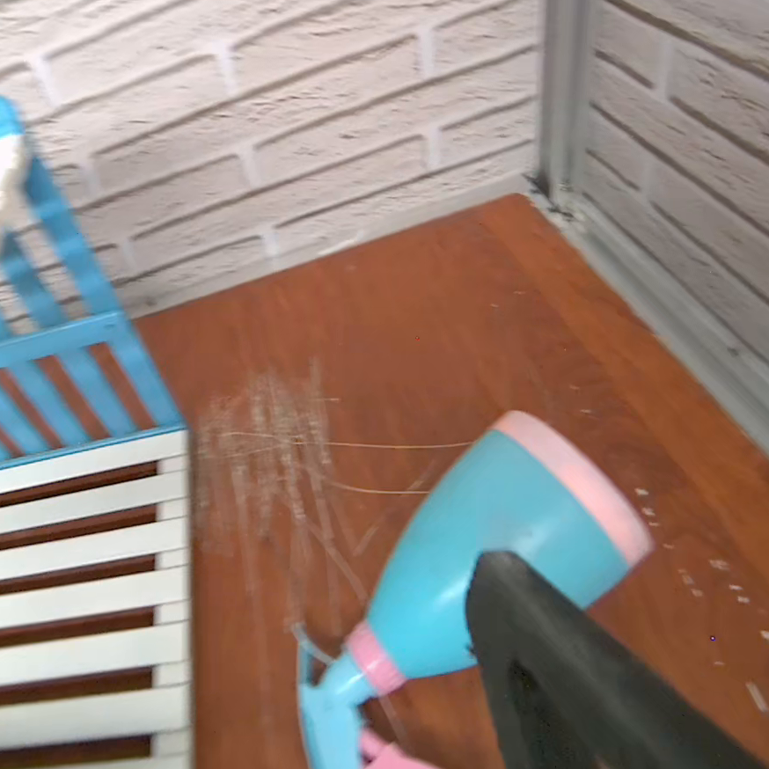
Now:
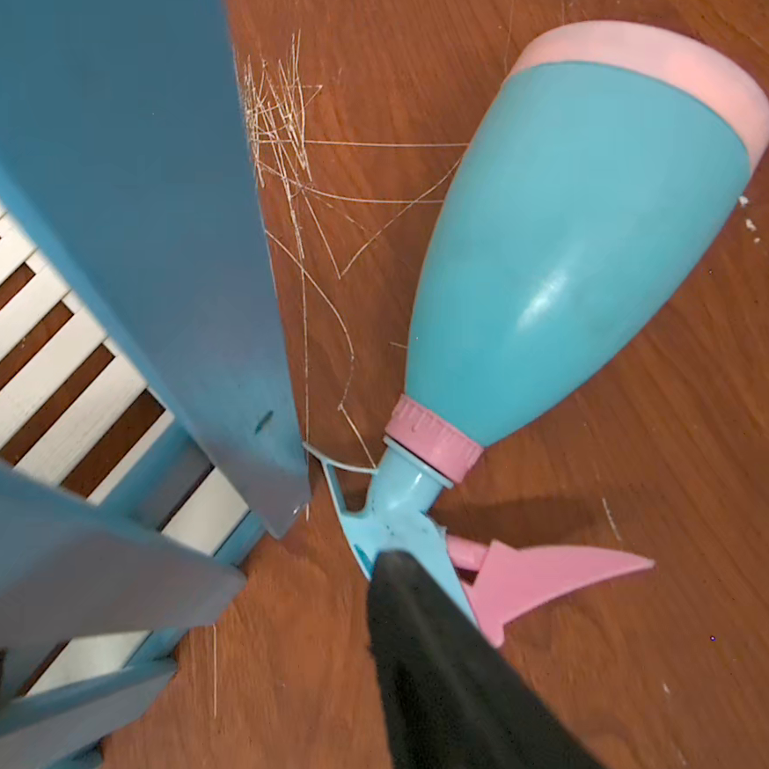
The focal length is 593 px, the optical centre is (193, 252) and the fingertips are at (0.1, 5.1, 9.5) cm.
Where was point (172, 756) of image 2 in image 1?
out of view
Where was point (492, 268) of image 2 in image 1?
[430, 562]
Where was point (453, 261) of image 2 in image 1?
[413, 548]
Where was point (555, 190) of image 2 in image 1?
[479, 523]
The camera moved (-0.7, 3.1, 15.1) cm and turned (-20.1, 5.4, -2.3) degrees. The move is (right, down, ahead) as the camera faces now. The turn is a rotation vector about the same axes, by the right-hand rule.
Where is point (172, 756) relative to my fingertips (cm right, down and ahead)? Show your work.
Same point in image 1: out of view, so can't triangulate
Depth by eye: about 21.0 cm
Right of the camera: about -0.7 cm
Down from the camera: about 16.7 cm
Offset = (right, down, depth) - fingertips = (-0.7, 16.7, 21.0) - (0.1, 5.1, 9.5) = (-0.8, 11.6, 11.5) cm
Between the fingers? no
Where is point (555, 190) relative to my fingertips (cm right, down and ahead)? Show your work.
Same point in image 1: (479, 523)
Lens distortion: small
Without the rotation = (479, 523) rotated by (20.1, -5.4, 2.3) degrees = (385, 301)
Disparity in x = 385 - 555 = -170 px
Pixels from centre = 385 - 193 = 192 px
Depth = (focal length * move right - pixels from centre * move ahead) / disparity = (593 * (-0.7) - 192 * 15.1) / (-170) = (-415.1 - 2899.2) / (-170) = -3314.3 / (-170) = 19.5 cm
Right of the camera: about 12.0 cm
Down from the camera: about -1.9 cm
Offset = (right, down, depth) - fingertips = (12.0, -1.9, 19.5) - (0.1, 5.1, 9.5) = (11.9, -7.0, 10.0) cm
Between the fingers? no
